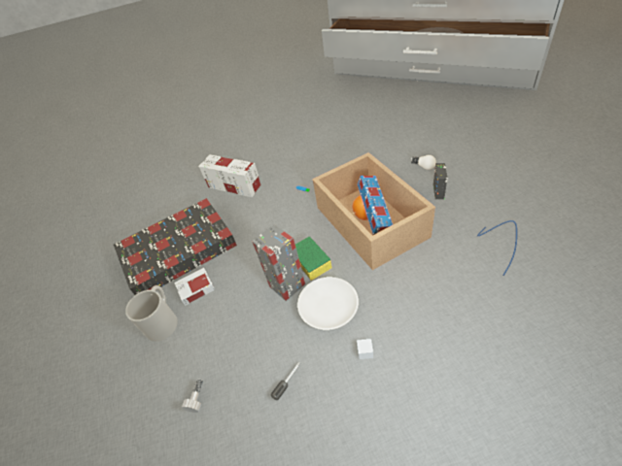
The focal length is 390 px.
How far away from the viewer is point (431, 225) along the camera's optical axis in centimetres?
105.7

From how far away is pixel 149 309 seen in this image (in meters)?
1.02

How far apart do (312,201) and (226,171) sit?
0.30 meters

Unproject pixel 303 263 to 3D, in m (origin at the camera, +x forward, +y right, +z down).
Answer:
(1.047, -0.020, 0.082)

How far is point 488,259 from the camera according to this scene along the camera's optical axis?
1022 millimetres

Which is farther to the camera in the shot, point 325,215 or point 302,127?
point 302,127

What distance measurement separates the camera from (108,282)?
1.16 m

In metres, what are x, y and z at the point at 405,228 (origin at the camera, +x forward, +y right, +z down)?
(1.004, 0.244, -0.011)

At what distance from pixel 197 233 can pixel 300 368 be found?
516 millimetres

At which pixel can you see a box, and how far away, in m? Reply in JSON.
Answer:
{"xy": [230, 175], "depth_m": 1.280}

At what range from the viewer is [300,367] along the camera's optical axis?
89.7cm

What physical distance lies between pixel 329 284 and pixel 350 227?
16.4 cm

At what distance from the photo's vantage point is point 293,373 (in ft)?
2.87

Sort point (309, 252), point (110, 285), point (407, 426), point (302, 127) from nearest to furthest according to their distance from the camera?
point (407, 426) < point (309, 252) < point (110, 285) < point (302, 127)

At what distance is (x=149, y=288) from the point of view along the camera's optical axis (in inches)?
43.01

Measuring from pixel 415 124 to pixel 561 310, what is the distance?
2.749 feet

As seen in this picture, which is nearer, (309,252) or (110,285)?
(309,252)

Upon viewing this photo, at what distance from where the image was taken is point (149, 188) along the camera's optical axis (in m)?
1.43
